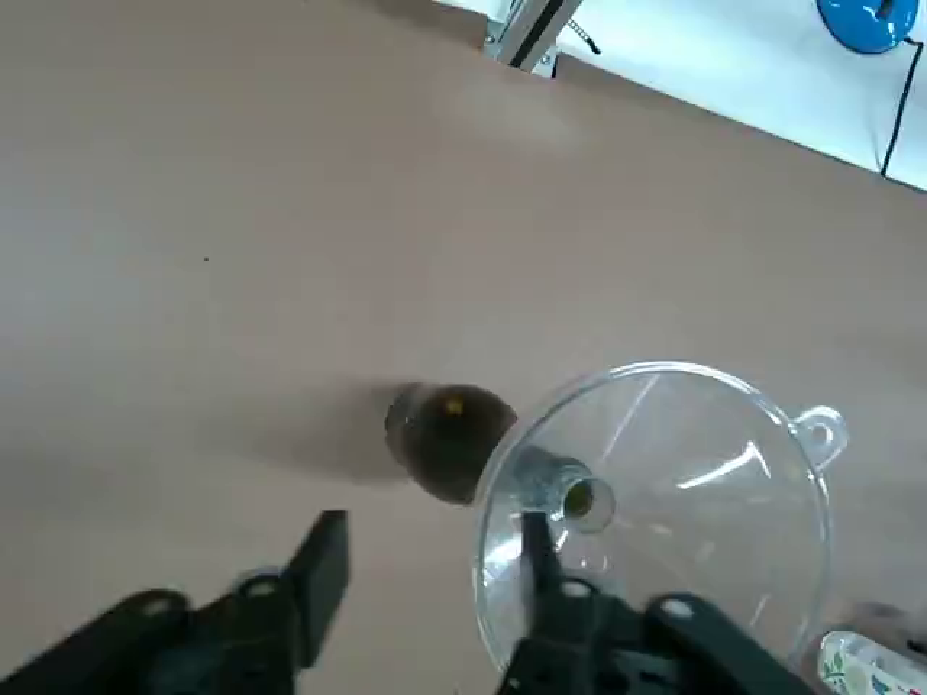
Question: Give the distance from the end effector fingertips to the dark bottle. Measure in centimetres. Tell me briefly.
Answer: Approximately 20.7 cm.

Question: Left or right: which way must the jaws travel to line up with the funnel? Tell me briefly.
Answer: Confirmed: right.

Question: Along the approach direction, how far is the funnel past the fingertips in centimetres? Tell me briefly.
Answer: That'd be 7.3 cm.

